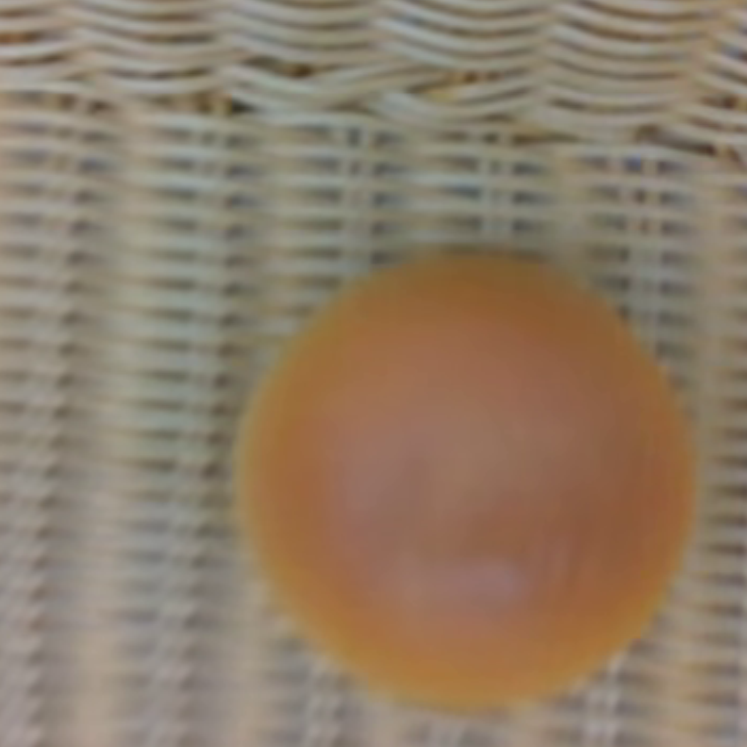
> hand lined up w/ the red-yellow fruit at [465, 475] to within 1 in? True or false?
true
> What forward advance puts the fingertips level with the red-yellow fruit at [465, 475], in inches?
approximately 2.1 in
